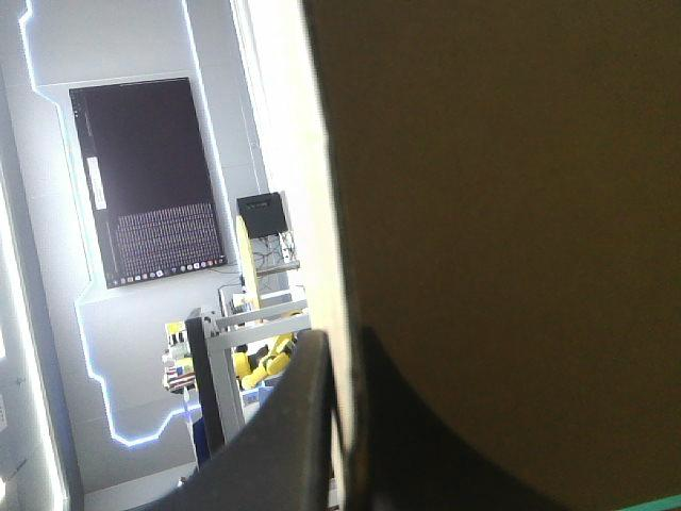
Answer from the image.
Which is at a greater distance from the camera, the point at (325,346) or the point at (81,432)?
the point at (81,432)
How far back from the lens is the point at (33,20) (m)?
3.81 meters
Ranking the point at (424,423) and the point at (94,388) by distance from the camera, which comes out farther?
the point at (94,388)
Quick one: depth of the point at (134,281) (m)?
4.11 meters
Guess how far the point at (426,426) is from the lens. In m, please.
0.08 meters
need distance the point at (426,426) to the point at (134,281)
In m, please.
4.35 meters
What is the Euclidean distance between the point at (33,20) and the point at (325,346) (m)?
4.55 meters
